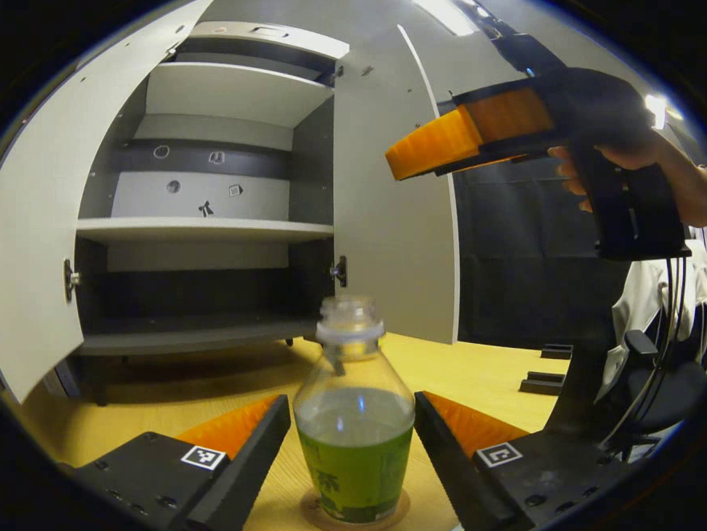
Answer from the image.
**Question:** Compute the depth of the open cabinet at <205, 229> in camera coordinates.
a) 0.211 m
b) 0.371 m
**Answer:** b

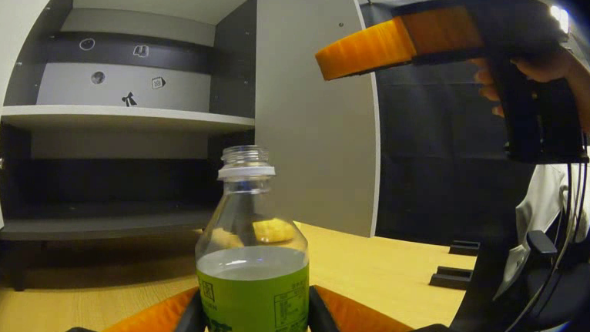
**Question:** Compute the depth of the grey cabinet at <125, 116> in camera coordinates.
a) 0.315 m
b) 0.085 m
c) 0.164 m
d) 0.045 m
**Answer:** a

